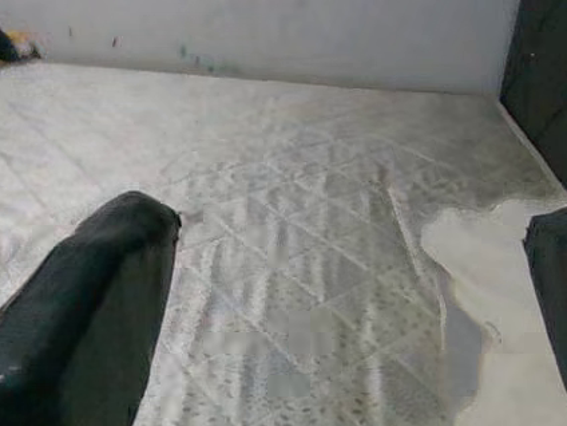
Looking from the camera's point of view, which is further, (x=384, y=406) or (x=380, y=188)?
(x=380, y=188)

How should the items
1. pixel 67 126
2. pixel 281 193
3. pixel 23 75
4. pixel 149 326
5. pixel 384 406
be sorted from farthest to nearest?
pixel 23 75 → pixel 67 126 → pixel 281 193 → pixel 384 406 → pixel 149 326

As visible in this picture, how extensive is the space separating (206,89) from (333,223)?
2.123 ft

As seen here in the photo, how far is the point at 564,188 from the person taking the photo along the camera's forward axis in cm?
95.8

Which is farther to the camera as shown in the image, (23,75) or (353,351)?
(23,75)

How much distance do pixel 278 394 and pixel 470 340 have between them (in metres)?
0.201

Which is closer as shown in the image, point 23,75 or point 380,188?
point 380,188

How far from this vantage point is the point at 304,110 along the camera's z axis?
1248 mm

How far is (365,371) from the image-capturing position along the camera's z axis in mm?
600

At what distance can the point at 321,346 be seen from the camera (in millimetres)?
628

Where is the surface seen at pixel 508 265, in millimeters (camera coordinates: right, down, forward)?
(234, 55, 555)

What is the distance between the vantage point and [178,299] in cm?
68.6

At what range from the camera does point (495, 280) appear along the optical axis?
548 millimetres

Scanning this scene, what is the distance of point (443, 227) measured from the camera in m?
0.688

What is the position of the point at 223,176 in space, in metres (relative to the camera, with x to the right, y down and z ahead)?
(-0.104, -0.065, 0.967)

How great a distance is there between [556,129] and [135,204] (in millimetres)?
1077

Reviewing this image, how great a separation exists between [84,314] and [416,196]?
904 mm

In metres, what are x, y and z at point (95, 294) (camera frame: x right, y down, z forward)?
(-0.023, 0.010, 0.069)

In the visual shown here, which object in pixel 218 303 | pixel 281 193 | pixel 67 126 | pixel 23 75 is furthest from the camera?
pixel 23 75

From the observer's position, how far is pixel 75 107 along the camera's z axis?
1.209m

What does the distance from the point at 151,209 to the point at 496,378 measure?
0.433 meters

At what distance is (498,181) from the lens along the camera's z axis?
0.983 meters

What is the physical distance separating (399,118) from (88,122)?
67.2cm
